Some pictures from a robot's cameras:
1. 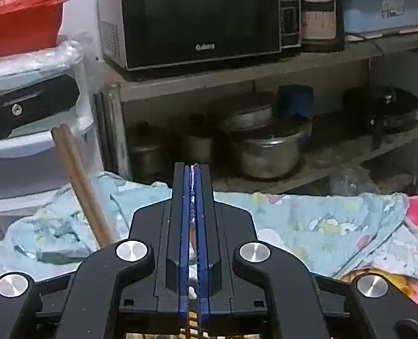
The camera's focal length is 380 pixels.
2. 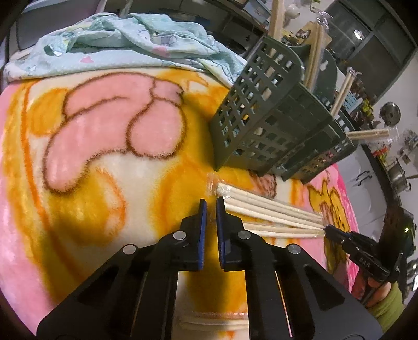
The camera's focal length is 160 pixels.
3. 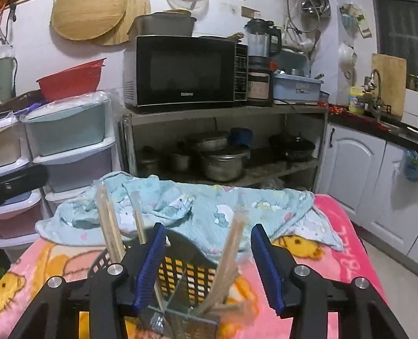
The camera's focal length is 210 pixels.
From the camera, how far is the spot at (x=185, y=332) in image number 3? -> approximately 210 millimeters
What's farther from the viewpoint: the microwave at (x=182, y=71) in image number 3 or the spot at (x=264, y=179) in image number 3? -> the spot at (x=264, y=179) in image number 3
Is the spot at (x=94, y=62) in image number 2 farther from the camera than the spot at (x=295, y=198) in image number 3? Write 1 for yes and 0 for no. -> 0
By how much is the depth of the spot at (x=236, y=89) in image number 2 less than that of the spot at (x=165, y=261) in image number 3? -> 114 millimeters
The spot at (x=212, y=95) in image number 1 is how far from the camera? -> approximately 1280 millimeters
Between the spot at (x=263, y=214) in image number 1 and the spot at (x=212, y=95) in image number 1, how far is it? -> approximately 673 millimeters
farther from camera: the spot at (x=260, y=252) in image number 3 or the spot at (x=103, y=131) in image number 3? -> the spot at (x=103, y=131) in image number 3
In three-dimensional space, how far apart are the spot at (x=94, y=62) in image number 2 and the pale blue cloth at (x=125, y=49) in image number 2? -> approximately 63 millimeters
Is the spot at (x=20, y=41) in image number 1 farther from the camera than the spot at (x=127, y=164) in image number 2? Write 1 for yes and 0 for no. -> 1
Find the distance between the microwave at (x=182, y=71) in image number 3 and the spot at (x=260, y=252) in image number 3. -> approximately 735 millimeters
